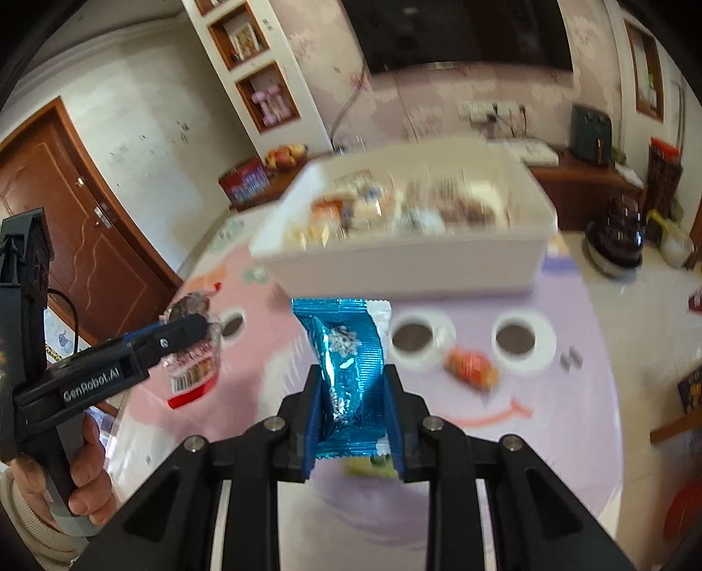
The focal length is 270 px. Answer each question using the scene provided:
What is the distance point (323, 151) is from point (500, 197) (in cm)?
129.6

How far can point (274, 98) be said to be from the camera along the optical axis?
1.160m

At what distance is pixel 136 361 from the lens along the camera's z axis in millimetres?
94

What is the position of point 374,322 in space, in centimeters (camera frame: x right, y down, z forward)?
(1.0, 0.9, 12.0)

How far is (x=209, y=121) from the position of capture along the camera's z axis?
2.023 metres

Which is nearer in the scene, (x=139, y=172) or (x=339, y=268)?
(x=339, y=268)

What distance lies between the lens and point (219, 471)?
0.197ft

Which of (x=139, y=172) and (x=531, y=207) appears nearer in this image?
(x=531, y=207)

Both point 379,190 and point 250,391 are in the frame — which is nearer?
point 250,391

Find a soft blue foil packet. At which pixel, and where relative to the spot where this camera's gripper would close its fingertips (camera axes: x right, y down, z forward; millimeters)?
[351,374], offset (-1, -7, -20)

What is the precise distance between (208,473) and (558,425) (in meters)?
0.236

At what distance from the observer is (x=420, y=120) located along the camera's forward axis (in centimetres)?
118.2

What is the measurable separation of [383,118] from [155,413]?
1.569 metres

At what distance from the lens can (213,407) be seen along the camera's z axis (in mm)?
275

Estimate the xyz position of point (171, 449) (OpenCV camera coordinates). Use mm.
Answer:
(-235, 191, 251)

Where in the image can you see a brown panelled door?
(84, 220)

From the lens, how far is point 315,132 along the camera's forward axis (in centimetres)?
126.6

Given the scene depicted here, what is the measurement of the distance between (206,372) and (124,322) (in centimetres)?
223.3

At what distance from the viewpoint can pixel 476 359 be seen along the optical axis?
20.5 centimetres
